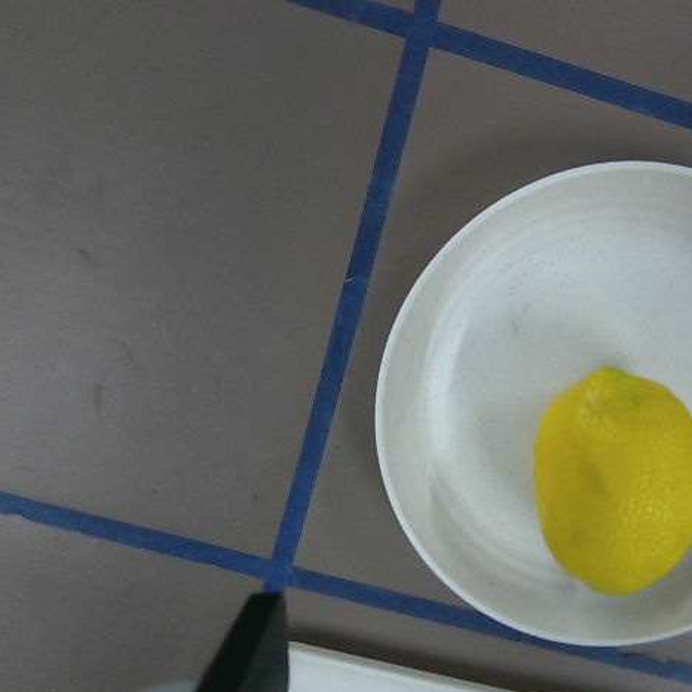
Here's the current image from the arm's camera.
**Question:** How far should the hand move laterally to line up with the bowl located at [657, 271]?
[a] left 7.9 cm [b] right 7.9 cm
**Answer:** b

**Question:** how far do I still have to push forward to be even with the bowl located at [657, 271]
[a] 27.8 cm [b] 14.1 cm
**Answer:** b

**Question:** Sideways adjustment for the lemon located at [618, 449]?
[a] left 5.0 cm [b] right 5.0 cm
**Answer:** b

